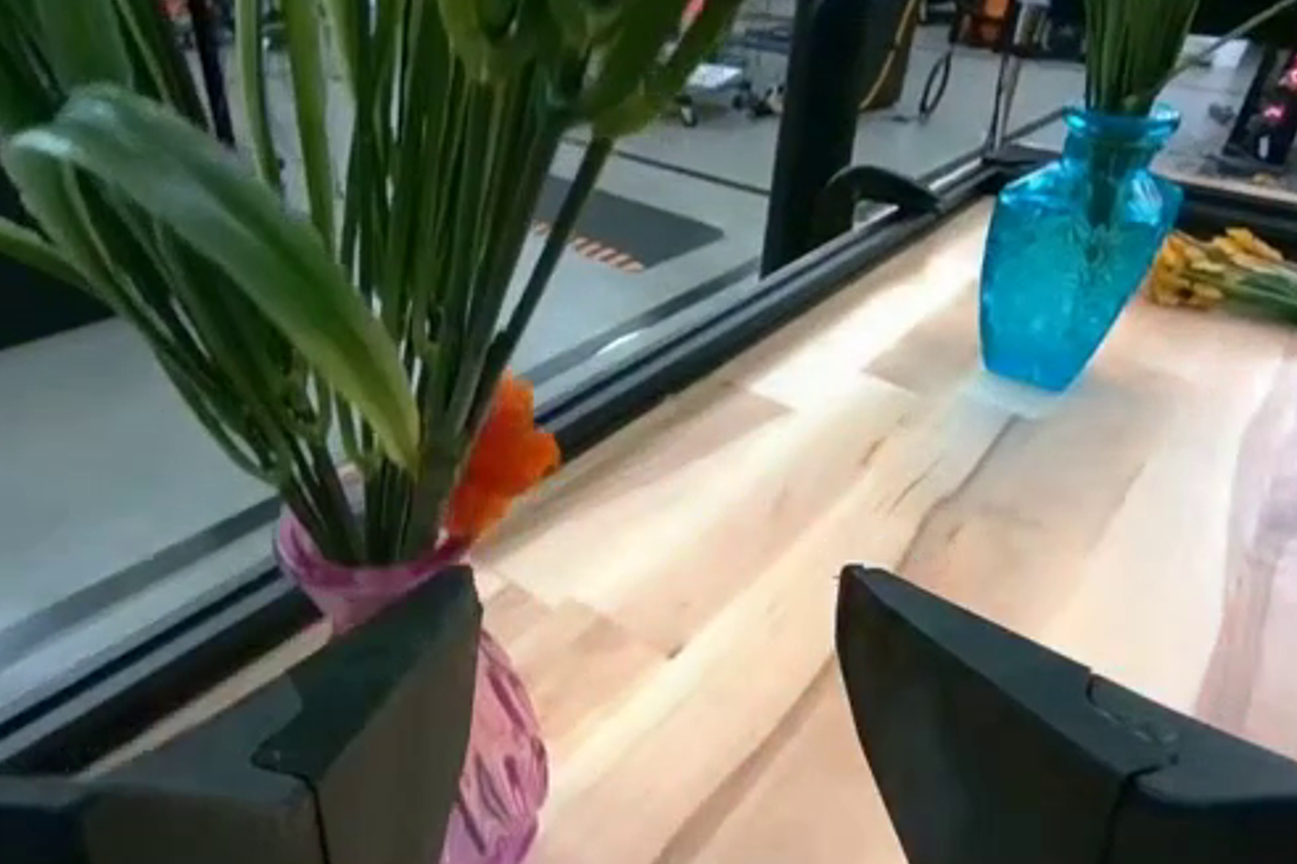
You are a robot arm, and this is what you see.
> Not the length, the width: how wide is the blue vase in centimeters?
7.5 cm
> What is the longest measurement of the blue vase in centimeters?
12.6 cm
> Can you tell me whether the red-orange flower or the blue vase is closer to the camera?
the red-orange flower
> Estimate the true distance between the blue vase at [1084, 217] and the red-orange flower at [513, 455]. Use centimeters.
34.3 cm
